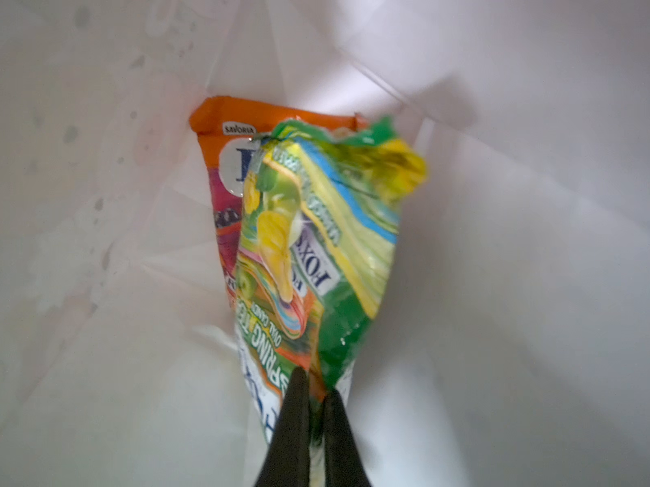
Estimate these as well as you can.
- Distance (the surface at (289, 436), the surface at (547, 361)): 116 millimeters
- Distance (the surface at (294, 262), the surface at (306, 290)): 13 millimeters
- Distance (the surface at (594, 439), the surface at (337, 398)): 106 millimeters
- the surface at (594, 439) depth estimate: 103 millimeters
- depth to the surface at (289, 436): 67 millimeters
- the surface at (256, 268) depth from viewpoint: 143 millimeters
